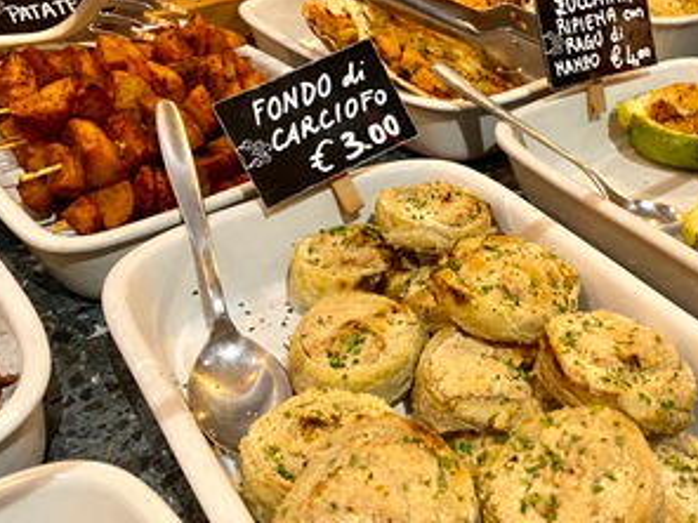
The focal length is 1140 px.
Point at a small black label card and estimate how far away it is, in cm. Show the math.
Pixel: (314, 121)
Endpoints: (239, 154), (394, 88)
Size in the image = √((394 − 239)² + (154 − 88)²) = 168 px
True size ≈ 10.0 cm
Distance from the camera = focal length × true size ÷ size in the image = 1140 × 10.0 ÷ 168 = 67.9 cm
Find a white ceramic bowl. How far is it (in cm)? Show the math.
Pixel: (425, 114)
Endpoints: (241, 5), (494, 140)
Size in the image = √((494 − 241)² + (140 − 5)²) = 287 px
True size ≈ 19.4 cm
Distance from the camera = focal length × true size ÷ size in the image = 1140 × 19.4 ÷ 287 = 77.1 cm
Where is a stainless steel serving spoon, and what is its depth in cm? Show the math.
Pixel: (227, 349)
Endpoints: (166, 100), (236, 448)
Size in the image = √((236 − 166)² + (448 − 100)²) = 355 px
True size ≈ 18.3 cm
Distance from the camera = focal length × true size ÷ size in the image = 1140 × 18.3 ÷ 355 = 58.8 cm
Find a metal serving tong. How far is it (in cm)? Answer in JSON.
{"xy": [430, 8], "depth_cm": 81.2}
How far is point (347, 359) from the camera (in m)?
0.566
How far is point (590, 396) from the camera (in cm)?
52.8
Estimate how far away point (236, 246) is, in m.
0.659
